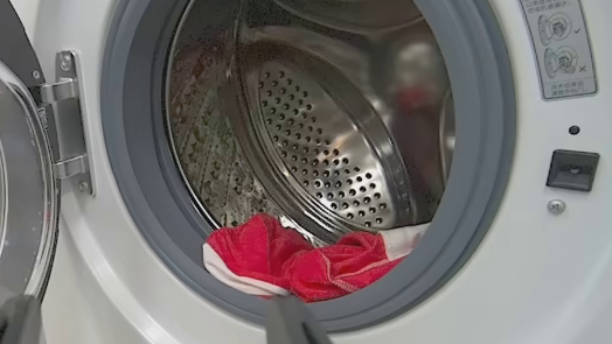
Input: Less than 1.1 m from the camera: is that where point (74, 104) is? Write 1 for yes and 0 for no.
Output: 1
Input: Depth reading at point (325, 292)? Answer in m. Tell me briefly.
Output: The distance from the camera to point (325, 292) is 0.474 m.
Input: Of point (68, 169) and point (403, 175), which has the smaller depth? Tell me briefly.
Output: Of point (68, 169) and point (403, 175), the one in front from the camera's view is point (68, 169).
